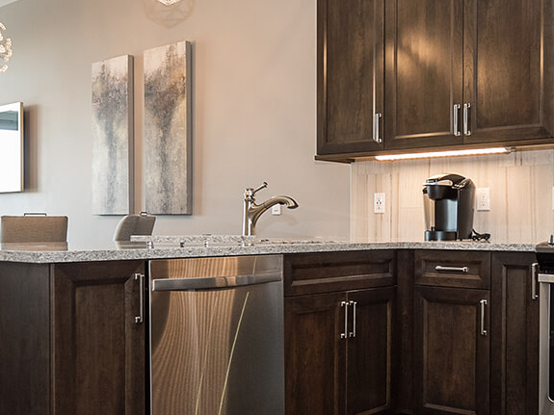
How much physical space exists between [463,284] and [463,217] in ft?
1.47

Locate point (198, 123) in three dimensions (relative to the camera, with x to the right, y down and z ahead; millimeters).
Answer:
(-498, -550, 5039)

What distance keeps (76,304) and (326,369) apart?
1.19m

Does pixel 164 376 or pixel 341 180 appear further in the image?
pixel 341 180

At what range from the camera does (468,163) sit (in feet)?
12.3

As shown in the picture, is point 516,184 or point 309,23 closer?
point 516,184

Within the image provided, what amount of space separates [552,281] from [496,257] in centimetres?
29

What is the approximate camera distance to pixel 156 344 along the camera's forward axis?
2411 mm

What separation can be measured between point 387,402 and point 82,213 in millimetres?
3341

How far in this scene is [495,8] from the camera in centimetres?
327

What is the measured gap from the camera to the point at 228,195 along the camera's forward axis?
190 inches

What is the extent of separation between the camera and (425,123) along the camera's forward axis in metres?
3.52

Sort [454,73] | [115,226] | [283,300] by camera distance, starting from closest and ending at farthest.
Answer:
[283,300] < [454,73] < [115,226]

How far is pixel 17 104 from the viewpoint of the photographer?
6577 mm

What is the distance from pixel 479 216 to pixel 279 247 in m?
1.31

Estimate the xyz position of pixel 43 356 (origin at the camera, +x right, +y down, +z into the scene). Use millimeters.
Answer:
(-638, 412, 2186)

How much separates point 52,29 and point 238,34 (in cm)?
223

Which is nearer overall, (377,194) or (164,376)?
(164,376)

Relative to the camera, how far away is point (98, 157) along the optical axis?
18.8 feet

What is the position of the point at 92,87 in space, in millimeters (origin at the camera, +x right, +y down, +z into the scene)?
(-1357, -902, 5823)

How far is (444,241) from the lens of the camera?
3.45m

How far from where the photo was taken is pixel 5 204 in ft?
22.3

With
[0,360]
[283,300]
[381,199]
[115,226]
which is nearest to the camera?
[0,360]
